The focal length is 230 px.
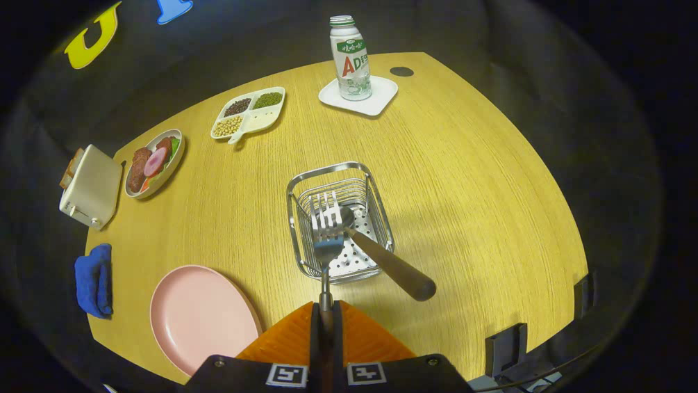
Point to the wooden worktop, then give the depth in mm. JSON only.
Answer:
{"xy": [468, 185], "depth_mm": 282}

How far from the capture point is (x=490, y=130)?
0.33 metres

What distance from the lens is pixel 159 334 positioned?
0.18 meters

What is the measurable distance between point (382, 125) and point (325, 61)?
38.1cm

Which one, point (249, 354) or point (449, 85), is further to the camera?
point (449, 85)

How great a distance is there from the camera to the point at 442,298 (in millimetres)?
208

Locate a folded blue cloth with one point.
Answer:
[94, 279]

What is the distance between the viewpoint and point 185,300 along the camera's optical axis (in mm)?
225

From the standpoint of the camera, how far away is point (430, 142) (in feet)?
1.08

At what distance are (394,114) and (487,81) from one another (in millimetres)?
451

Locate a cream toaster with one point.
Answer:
[89,186]

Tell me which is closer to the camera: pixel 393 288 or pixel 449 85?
pixel 393 288

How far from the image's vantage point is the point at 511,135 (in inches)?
12.69

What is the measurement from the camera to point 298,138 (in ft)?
1.21

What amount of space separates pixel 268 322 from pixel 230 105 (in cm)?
52.6

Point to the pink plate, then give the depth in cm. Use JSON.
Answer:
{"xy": [201, 318], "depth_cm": 21.3}

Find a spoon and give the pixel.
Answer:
(380, 254)

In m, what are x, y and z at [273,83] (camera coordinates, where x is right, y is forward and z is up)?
(-0.186, 0.506, 0.343)

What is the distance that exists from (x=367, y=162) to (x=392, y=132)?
80mm

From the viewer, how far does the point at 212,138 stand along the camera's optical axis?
1.259ft

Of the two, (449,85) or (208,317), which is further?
(449,85)

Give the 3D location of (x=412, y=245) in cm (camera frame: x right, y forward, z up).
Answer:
(7.4, 25.0, -6.3)

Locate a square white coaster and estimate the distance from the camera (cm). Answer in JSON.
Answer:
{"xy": [383, 94], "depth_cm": 40.4}
